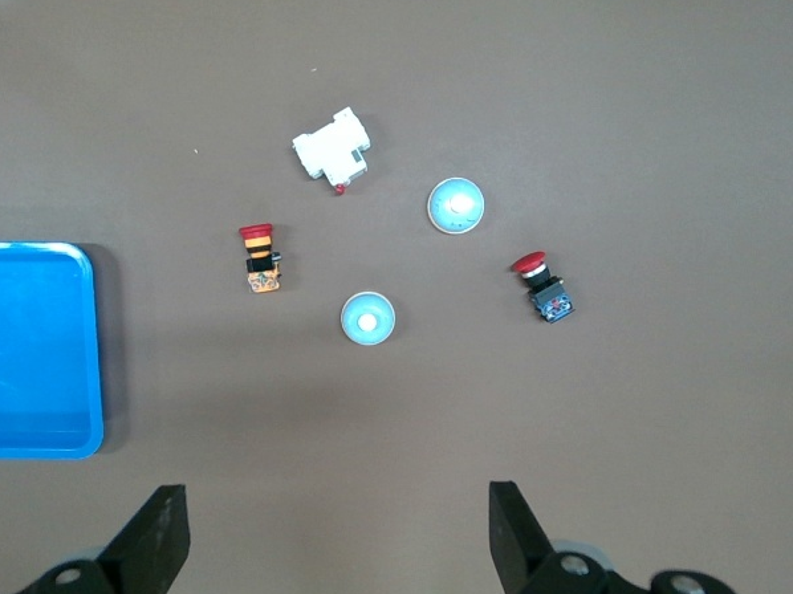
left-right and up-down from the gripper axis to the glossy round blue bell @ x=455, y=203 (centimeters; use signs: + is right and down):
[+10.6, -12.4]
forward gap from the fingertips along the tool axis to the glossy round blue bell @ x=455, y=203 (centimeters):
41.2
